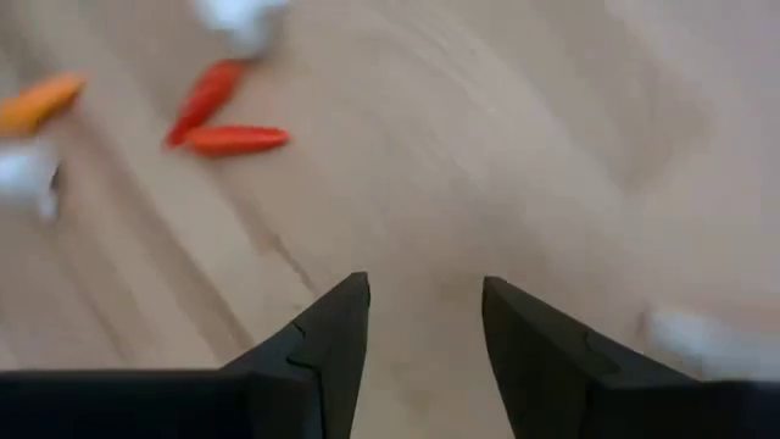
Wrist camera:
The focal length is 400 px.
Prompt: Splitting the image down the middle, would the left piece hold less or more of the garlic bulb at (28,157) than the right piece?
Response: more

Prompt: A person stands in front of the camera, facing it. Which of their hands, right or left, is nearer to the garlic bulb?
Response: right

